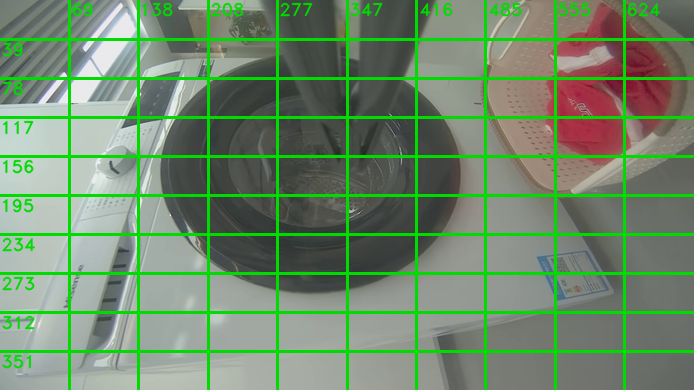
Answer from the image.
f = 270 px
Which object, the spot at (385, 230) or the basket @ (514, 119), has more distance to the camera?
The basket @ (514, 119).
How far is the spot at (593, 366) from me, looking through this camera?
459mm.
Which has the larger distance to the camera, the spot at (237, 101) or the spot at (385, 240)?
The spot at (237, 101).
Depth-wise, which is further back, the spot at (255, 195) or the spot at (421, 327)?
The spot at (255, 195).
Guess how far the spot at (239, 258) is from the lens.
336mm.
